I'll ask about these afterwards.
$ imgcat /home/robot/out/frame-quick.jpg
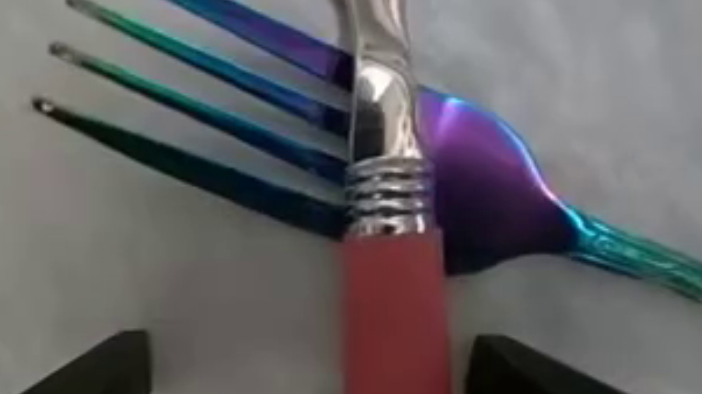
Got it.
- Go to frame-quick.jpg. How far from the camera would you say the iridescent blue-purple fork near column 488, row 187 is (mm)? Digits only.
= 107
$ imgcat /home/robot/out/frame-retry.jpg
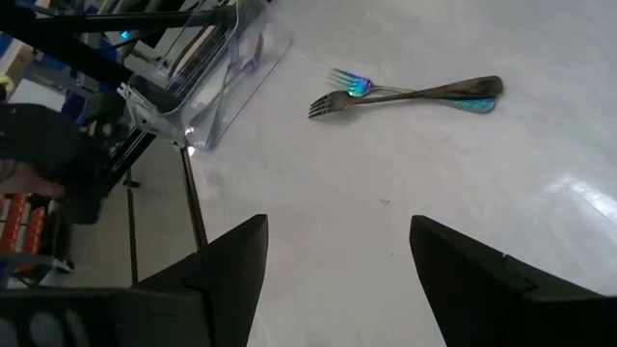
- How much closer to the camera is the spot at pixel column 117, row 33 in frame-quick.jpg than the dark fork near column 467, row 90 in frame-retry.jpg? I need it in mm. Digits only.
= 169
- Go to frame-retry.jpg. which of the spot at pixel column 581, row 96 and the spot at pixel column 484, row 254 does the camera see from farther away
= spot at pixel column 581, row 96
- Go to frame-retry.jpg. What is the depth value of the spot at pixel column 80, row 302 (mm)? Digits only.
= 34
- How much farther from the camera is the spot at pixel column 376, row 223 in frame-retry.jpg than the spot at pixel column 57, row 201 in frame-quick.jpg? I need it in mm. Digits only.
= 191
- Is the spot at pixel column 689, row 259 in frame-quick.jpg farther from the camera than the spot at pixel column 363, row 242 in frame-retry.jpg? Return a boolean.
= False
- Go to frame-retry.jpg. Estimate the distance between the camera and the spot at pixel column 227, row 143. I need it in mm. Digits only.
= 487
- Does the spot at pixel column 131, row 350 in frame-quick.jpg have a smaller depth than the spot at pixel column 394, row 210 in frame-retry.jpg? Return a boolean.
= True
